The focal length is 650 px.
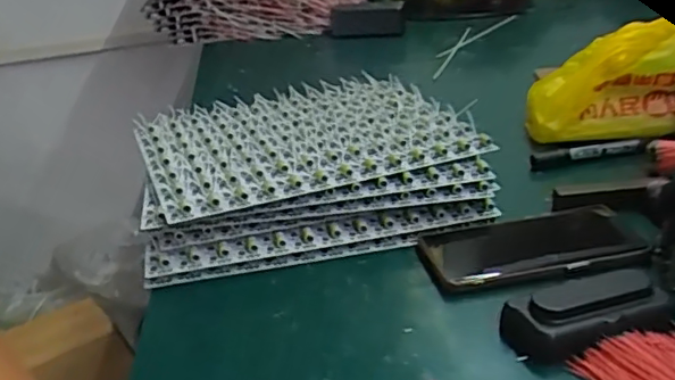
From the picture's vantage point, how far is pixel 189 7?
1.17m

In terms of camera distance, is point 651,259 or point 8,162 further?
point 8,162

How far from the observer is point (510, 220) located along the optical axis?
536mm

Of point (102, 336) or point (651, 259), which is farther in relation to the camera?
point (102, 336)

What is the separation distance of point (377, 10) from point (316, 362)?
0.81m

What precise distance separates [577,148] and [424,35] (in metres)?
0.51

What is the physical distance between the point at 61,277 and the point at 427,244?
1210 millimetres

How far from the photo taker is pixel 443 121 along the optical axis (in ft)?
2.05

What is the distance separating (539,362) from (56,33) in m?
1.33

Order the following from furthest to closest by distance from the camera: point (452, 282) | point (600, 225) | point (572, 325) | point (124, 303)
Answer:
1. point (124, 303)
2. point (600, 225)
3. point (452, 282)
4. point (572, 325)

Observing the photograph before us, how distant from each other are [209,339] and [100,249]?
113.3 cm

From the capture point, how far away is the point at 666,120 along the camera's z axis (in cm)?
65.0

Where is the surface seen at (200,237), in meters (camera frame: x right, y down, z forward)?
(-0.109, 0.038, 0.520)

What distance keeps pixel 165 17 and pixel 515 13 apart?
24.31 inches

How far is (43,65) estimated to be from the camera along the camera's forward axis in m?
1.44

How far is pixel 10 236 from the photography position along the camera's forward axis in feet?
5.23

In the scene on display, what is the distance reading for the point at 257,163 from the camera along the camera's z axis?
57.6 centimetres

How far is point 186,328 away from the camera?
0.45m

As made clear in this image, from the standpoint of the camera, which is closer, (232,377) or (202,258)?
(232,377)

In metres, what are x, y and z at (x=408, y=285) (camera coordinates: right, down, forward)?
(0.052, 0.070, 0.482)

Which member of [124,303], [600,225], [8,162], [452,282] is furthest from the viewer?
[8,162]

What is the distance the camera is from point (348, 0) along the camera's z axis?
1209 millimetres

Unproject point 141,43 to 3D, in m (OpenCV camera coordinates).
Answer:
(-0.382, -0.285, 1.274)
